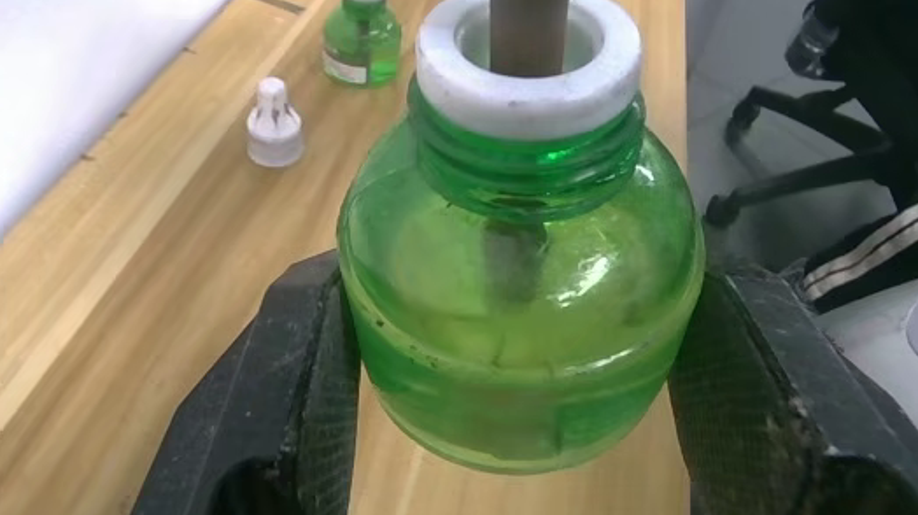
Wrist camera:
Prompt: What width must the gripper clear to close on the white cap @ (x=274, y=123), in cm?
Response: ~2.5 cm

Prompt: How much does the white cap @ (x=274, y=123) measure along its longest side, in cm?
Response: ~4.3 cm

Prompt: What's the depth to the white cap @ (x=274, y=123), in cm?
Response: ~32.6 cm

